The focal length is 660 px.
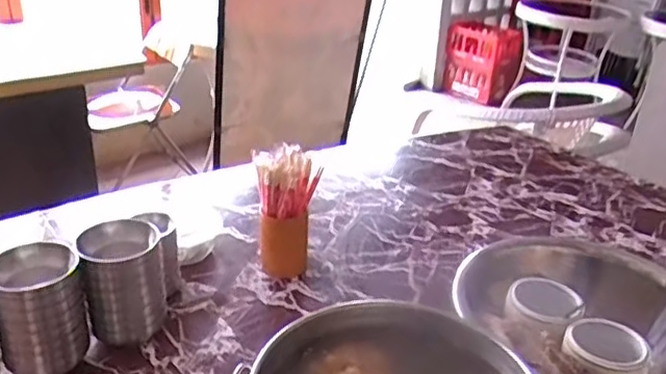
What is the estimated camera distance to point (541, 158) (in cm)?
179.9

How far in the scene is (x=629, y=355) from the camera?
3.701ft

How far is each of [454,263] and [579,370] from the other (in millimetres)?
331

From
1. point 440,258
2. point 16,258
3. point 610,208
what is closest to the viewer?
point 16,258

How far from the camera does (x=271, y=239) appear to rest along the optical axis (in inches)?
45.41

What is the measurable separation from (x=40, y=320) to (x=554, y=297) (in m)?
0.83

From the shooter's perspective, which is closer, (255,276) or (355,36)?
(255,276)

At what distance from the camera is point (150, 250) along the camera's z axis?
0.97m

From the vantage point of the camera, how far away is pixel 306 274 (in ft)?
3.86

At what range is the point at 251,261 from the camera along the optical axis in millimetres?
1226

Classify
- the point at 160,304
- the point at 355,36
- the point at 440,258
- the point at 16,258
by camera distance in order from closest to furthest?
the point at 16,258
the point at 160,304
the point at 440,258
the point at 355,36

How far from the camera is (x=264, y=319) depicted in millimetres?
1095

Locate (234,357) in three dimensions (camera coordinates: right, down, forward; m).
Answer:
(-0.148, 0.257, 0.988)

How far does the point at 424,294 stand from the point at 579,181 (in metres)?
0.69

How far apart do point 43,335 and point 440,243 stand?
0.74 metres

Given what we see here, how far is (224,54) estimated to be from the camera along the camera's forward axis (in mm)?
2723

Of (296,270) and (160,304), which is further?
(296,270)

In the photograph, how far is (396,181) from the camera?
5.103 ft

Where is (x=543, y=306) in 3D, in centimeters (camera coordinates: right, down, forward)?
(36.9, 21.1, 115.3)

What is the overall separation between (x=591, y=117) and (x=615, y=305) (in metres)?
0.94

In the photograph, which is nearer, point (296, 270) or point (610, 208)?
point (296, 270)

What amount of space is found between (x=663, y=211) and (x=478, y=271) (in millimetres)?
669

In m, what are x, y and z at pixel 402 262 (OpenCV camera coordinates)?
(0.131, 0.143, 1.244)
